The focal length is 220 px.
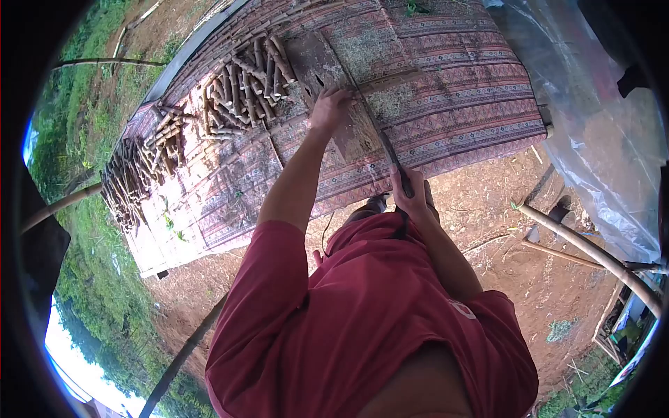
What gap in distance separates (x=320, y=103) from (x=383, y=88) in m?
0.173

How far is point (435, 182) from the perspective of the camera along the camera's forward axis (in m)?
1.271

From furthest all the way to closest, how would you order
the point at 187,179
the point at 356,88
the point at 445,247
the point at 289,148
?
the point at 187,179, the point at 289,148, the point at 356,88, the point at 445,247

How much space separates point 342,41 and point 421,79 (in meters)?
0.249

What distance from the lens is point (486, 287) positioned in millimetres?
1406

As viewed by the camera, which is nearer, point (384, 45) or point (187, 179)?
point (384, 45)

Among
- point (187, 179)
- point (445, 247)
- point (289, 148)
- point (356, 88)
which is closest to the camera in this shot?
point (445, 247)

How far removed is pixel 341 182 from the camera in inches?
23.98

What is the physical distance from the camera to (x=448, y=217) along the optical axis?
1.334 meters

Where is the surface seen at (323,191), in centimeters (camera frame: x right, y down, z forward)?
(-6.8, -6.5, 62.2)

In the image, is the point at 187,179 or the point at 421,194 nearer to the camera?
the point at 421,194

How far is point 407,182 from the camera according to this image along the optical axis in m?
0.440

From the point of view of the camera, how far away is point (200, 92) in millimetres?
527

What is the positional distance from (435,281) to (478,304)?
10.1 centimetres

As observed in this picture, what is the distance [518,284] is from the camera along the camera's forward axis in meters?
1.340

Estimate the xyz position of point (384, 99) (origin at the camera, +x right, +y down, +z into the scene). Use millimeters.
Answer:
(101, -308, 515)

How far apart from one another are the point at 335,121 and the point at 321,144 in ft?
0.244

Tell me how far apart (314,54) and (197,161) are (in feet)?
1.764

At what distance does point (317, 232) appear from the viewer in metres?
1.440

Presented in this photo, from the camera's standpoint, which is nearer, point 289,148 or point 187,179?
point 289,148

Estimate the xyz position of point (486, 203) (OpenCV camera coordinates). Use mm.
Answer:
(970, -75, 1265)

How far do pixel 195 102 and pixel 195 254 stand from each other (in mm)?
624

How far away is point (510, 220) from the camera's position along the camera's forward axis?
1287 millimetres
